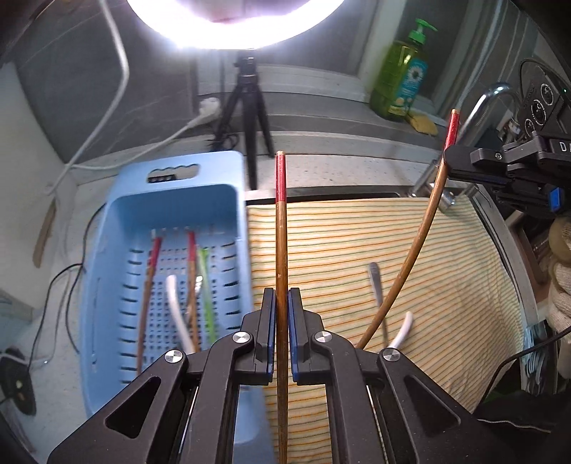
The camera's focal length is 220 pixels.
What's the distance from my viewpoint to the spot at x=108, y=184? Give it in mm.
Approximately 321 mm.
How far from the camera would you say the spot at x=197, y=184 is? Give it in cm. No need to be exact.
The camera is 24 cm from the spot at x=197, y=184.
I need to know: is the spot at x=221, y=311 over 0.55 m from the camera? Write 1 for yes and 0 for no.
0
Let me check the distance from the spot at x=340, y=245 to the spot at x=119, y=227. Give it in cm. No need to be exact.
Roughly 29 cm in a straight line.
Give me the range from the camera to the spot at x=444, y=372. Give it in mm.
191 mm or so.
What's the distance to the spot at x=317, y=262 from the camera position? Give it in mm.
The depth is 260 mm.
